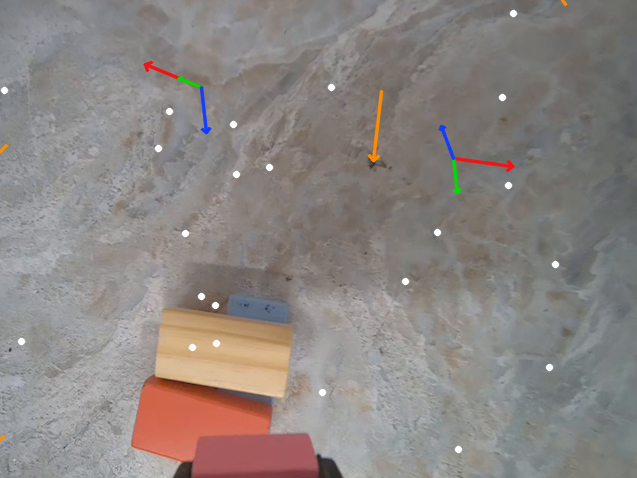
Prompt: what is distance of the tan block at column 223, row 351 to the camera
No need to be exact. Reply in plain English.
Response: Along the camera's viewing axis, the tan block at column 223, row 351 is 15 cm out.

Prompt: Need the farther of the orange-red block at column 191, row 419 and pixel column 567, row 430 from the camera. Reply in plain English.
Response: Of the orange-red block at column 191, row 419 and pixel column 567, row 430, the camera is farther from pixel column 567, row 430.

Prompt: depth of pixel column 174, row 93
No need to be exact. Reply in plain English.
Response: Relative to the camera, pixel column 174, row 93 sits at a depth of 19 cm.

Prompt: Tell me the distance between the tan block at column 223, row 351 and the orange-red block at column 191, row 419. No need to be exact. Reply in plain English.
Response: The distance separating the tan block at column 223, row 351 and the orange-red block at column 191, row 419 is roughly 3 cm.

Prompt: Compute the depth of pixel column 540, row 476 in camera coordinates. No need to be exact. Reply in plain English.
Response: Pixel column 540, row 476 lies at roughly 19 cm from the camera.

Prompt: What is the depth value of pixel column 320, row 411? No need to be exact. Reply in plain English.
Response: Judging by eye, pixel column 320, row 411 is 18 cm from the camera.

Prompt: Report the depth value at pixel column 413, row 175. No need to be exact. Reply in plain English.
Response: The camera depth at pixel column 413, row 175 is 20 cm.

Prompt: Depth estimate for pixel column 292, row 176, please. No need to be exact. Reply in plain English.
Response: Pixel column 292, row 176 has a depth from the camera of 19 cm.

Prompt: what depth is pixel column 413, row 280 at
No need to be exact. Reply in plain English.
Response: The distance from the camera to pixel column 413, row 280 is 19 cm.

